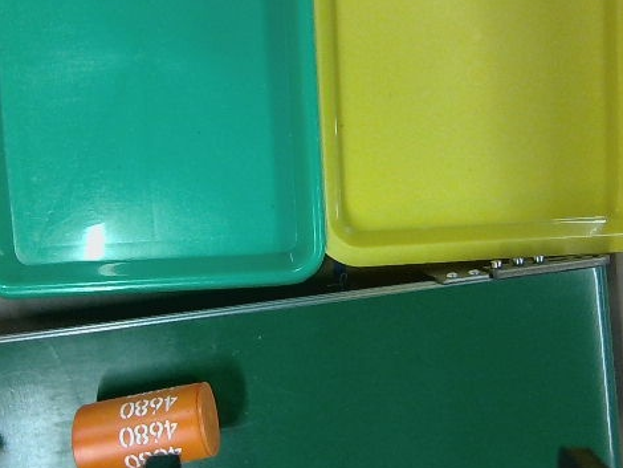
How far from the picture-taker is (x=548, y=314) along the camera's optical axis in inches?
16.20

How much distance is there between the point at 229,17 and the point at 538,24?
231 millimetres

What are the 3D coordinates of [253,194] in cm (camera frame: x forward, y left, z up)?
(46.0, 4.3, 3.0)

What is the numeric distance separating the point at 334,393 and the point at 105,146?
24.4 centimetres

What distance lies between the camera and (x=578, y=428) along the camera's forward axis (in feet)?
1.37

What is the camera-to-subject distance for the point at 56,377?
410 mm

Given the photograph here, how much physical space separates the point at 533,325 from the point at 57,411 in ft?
1.07

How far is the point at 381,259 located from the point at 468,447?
0.14 m

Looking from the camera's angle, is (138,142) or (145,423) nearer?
(145,423)

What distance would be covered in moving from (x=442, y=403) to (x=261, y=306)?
0.14 meters

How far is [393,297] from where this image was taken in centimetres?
40.8

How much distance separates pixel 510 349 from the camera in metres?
0.41

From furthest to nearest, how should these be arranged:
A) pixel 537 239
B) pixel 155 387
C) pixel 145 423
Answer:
pixel 537 239 > pixel 155 387 > pixel 145 423

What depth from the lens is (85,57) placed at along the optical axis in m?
0.45

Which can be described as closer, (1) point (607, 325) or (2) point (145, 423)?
(2) point (145, 423)

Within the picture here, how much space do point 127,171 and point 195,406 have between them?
181 mm

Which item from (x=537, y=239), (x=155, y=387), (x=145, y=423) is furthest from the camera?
(x=537, y=239)

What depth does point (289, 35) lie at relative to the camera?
1.447 ft

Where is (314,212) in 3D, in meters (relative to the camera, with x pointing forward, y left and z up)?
(0.437, -0.002, 0.015)

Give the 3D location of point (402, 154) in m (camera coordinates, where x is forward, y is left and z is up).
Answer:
(0.464, -0.069, 0.060)

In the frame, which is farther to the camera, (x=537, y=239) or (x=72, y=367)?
(x=537, y=239)

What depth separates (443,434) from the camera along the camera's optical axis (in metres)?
0.41

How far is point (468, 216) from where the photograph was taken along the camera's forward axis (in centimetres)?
46.9
